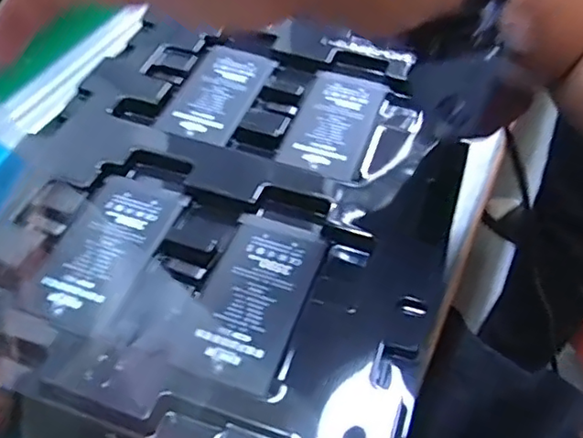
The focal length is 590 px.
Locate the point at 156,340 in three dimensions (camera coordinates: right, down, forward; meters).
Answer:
(-0.055, 0.049, 0.238)

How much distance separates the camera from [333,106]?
0.35 m

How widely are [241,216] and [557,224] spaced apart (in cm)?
67.4

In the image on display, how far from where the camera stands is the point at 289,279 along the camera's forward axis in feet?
0.86

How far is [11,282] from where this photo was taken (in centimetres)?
25.4

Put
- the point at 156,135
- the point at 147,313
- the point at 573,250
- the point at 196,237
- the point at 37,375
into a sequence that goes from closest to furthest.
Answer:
the point at 37,375 < the point at 147,313 < the point at 196,237 < the point at 156,135 < the point at 573,250

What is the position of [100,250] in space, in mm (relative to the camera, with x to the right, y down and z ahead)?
(-87, 14, 269)

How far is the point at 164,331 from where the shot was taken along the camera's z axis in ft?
0.79

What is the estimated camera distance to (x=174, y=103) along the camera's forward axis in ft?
1.12

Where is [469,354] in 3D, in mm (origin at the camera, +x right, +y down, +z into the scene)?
(148, 112, 491)

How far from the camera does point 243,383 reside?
0.747ft

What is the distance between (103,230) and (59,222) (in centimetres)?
2.2

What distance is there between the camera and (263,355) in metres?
0.24

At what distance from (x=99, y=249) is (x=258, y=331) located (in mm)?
85

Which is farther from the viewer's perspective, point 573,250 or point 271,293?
point 573,250

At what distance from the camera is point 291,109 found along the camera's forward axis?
34.4 centimetres

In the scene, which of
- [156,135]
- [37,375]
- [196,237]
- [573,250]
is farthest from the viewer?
[573,250]

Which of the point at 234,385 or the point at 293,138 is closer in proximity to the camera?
the point at 234,385

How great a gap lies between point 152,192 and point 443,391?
29.3cm

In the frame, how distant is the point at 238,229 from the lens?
0.928 ft

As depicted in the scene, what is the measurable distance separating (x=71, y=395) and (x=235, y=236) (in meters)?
0.10

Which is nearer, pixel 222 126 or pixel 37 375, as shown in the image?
pixel 37 375

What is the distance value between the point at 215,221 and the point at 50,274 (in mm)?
78
